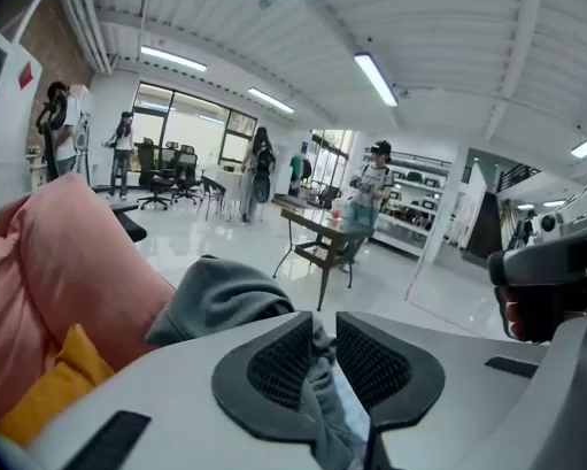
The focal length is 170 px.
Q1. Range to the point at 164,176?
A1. approx. 2601 mm

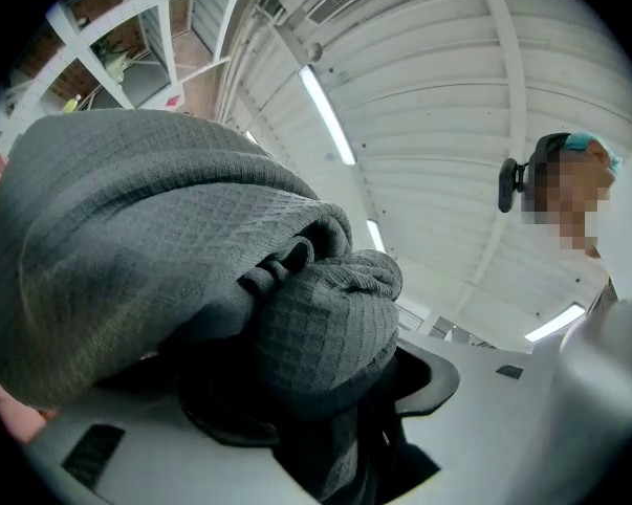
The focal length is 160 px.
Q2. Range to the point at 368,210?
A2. approx. 2465 mm

